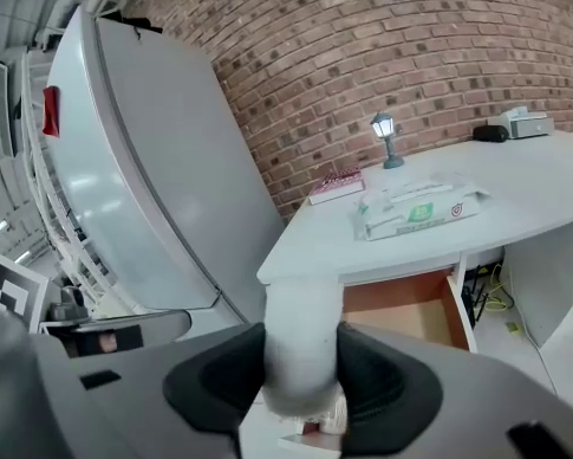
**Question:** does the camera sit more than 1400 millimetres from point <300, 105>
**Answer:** No

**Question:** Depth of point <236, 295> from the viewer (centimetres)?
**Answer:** Somewhere near 46.4 centimetres.

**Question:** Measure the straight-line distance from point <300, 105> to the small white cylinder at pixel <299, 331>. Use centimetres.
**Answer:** Approximately 78.9 centimetres.

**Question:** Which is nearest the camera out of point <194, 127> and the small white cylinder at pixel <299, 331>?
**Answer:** I'd say the small white cylinder at pixel <299, 331>.

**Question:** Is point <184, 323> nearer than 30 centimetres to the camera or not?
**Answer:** Yes

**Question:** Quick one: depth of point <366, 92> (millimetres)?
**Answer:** About 553 millimetres.

